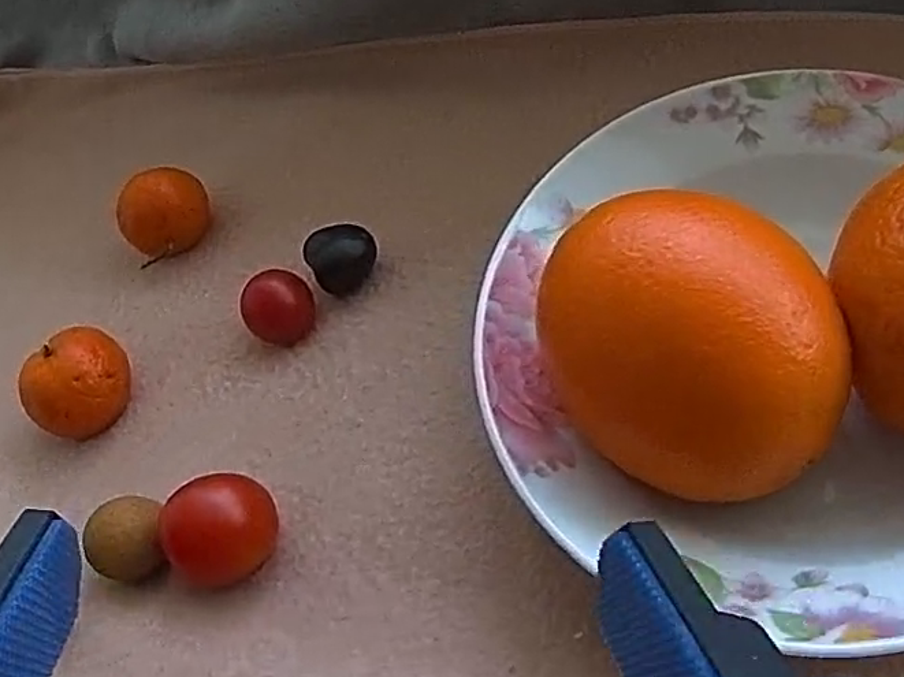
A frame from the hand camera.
Query: Where would you grab the flowered plate near (899, 546), its left or right side, to pull it out toward the nearest side edge of the image? Answer in JSON.
Result: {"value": "right"}
Query: If the camera turned away from the flowered plate near (899, 546) by mistake, from which edge of the view would the flowered plate near (899, 546) leave, right or left? Answer in JSON.
Result: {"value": "right"}
